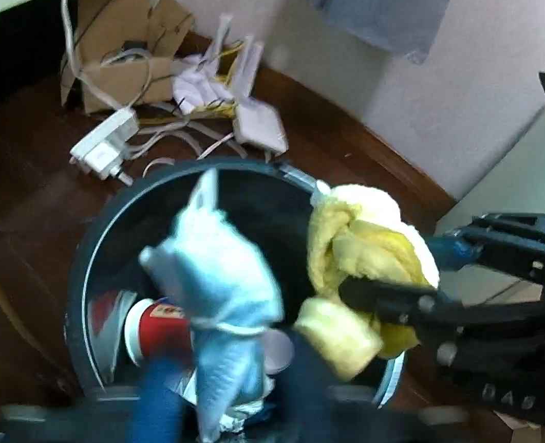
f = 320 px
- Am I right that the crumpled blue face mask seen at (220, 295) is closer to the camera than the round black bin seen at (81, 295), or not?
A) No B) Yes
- B
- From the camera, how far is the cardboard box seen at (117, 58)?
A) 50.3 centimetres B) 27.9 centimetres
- A
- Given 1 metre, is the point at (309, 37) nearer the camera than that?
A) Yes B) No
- A
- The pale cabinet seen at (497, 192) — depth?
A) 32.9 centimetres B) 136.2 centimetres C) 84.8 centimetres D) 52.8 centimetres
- D
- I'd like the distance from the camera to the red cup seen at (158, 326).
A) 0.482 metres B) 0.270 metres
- B
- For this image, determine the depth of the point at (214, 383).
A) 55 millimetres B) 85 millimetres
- B
